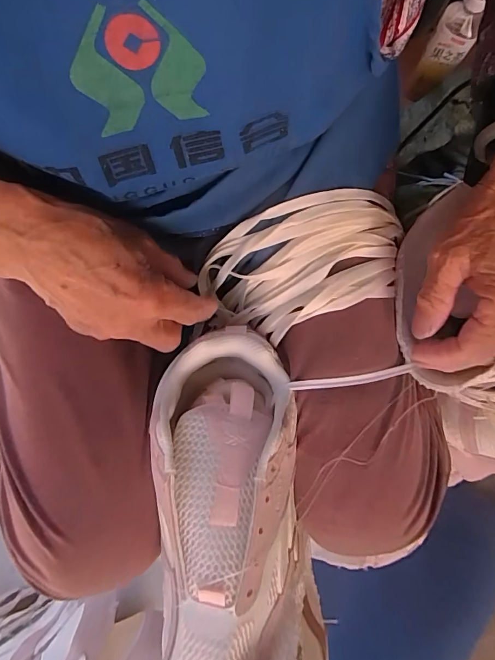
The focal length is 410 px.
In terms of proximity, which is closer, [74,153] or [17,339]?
[74,153]

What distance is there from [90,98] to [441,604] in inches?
28.79

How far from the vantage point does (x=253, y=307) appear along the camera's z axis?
1.051 feet

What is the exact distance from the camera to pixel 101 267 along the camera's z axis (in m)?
0.231

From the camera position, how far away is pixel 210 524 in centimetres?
26.6

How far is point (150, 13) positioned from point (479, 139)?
0.676 feet

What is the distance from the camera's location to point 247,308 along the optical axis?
32.8 cm

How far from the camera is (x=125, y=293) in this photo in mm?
237

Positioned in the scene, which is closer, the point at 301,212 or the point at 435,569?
the point at 301,212

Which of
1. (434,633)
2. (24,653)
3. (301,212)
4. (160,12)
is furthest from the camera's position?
(434,633)

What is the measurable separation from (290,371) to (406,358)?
0.086 metres

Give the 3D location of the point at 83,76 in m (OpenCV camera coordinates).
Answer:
(-0.080, -0.125, 0.183)

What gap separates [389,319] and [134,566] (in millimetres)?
240

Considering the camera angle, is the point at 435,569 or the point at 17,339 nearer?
the point at 17,339

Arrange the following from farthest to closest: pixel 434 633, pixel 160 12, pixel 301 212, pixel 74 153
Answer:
pixel 434 633
pixel 301 212
pixel 74 153
pixel 160 12

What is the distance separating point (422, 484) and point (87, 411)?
23.3 cm

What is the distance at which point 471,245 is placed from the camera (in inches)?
9.02

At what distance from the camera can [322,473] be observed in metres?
0.292

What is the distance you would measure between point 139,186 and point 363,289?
167 millimetres

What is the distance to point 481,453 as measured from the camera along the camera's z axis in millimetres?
473

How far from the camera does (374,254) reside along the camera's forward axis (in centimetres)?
29.6

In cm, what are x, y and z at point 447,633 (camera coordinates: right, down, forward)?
(26.3, 38.2, 62.2)

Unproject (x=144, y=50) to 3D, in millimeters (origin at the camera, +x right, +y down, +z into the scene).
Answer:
(-50, -136, 179)
